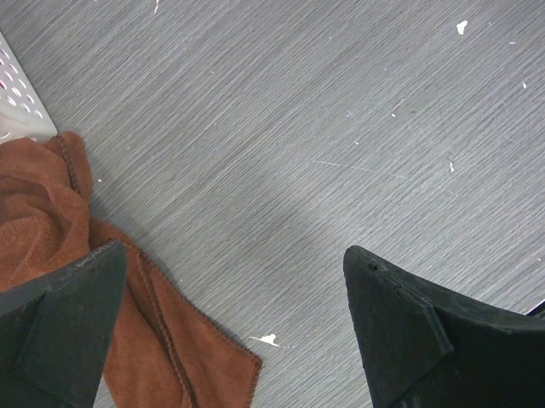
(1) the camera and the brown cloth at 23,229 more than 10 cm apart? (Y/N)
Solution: Y
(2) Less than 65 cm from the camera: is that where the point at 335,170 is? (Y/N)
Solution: Y
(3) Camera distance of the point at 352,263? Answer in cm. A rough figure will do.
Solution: Estimated at 14 cm.
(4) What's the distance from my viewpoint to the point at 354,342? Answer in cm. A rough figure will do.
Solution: Around 28 cm.
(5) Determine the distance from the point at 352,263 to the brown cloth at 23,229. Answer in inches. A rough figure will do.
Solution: I'd say 8 in.
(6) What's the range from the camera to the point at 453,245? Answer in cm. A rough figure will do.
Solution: About 28 cm from the camera.
